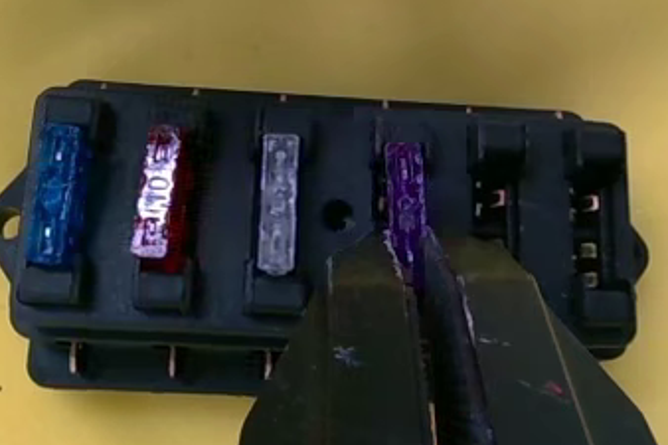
From the camera's view, a person staring at the red fuse located at (163, 220) hears 'look at the purple fuse located at (404, 159)'. Which way do they turn, left or right?
right

Suppose the camera were aimed squarely at the purple fuse located at (404, 159). Which way, right or left, should it pan to center the red fuse located at (163, 220)?
left

